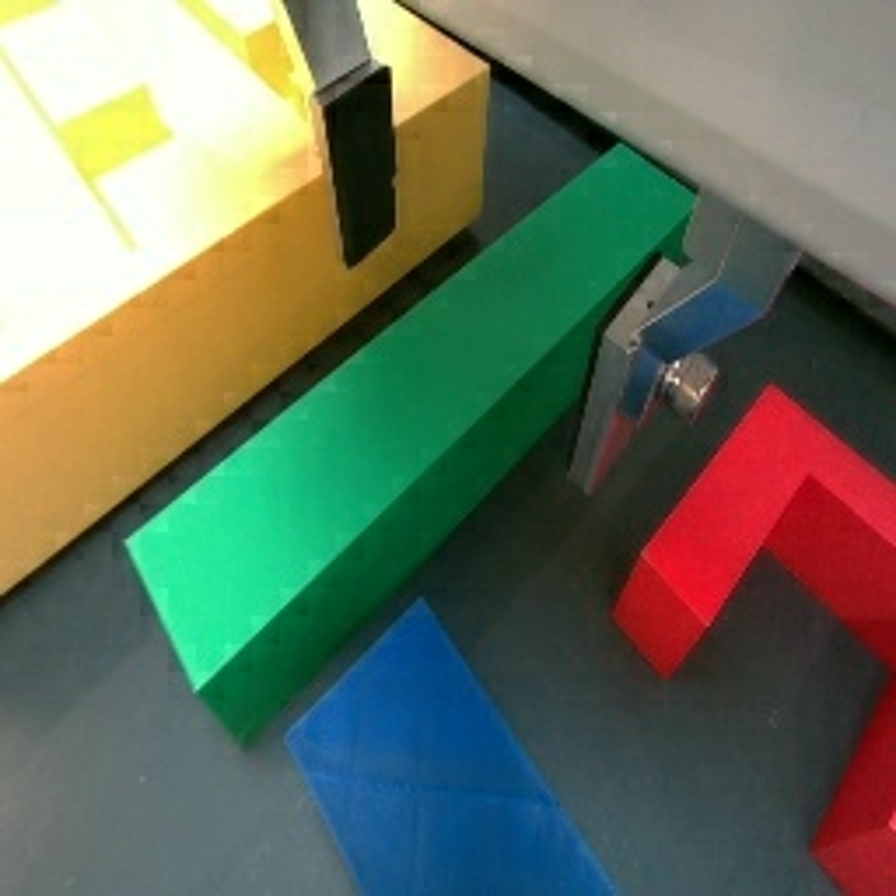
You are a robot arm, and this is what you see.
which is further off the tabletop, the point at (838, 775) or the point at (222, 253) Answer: point at (222, 253)
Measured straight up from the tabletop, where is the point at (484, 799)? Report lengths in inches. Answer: 1.5
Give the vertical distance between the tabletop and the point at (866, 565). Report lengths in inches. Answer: 0.8
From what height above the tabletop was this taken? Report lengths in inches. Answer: 6.0
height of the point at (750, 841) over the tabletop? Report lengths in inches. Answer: 0.0
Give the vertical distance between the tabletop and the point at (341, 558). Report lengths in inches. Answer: 1.3
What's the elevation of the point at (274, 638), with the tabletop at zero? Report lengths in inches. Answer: 1.2
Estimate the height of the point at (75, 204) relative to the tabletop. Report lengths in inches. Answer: 1.7
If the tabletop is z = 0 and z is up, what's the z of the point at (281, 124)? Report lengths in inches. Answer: 1.7
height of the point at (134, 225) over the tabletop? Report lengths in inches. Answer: 2.1
